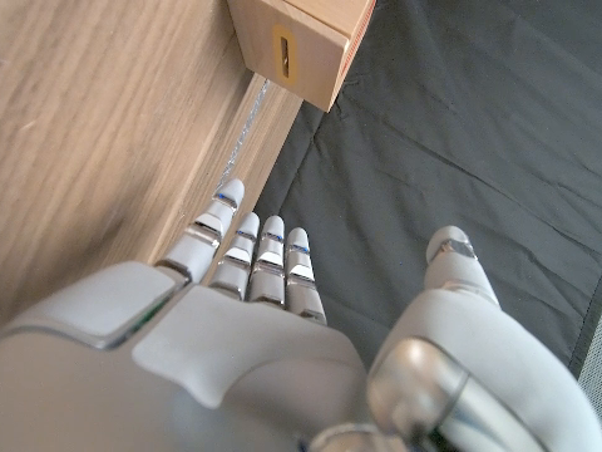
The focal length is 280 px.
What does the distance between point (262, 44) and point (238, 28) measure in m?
0.020

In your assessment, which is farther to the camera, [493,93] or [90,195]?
[493,93]

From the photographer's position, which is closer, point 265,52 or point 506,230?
point 265,52

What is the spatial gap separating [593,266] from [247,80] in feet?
2.704

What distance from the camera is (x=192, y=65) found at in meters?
0.186

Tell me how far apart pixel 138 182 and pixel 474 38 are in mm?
789

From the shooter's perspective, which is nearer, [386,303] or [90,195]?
[90,195]

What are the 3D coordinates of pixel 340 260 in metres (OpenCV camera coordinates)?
(0.085, 0.069, 0.596)

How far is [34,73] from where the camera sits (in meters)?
0.101

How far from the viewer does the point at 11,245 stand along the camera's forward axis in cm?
11.8

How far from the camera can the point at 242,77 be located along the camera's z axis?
0.885ft

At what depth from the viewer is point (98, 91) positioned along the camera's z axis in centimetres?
12.8

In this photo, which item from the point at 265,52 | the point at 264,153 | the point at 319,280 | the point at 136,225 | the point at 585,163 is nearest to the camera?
the point at 136,225

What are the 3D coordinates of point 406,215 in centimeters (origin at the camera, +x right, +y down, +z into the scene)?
(23.2, -2.1, 61.4)

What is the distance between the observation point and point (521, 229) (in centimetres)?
62.6

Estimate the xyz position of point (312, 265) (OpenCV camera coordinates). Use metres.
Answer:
(0.025, 0.079, 0.592)

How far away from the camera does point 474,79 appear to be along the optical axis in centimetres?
65.1

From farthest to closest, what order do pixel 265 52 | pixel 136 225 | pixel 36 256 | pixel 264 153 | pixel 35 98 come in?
1. pixel 264 153
2. pixel 265 52
3. pixel 136 225
4. pixel 36 256
5. pixel 35 98

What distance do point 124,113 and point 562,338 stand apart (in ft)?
2.830

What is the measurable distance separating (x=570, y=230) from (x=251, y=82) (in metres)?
0.757

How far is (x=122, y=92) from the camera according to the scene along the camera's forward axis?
14.1 cm

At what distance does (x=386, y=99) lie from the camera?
2.083ft

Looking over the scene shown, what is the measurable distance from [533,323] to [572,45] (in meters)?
0.604
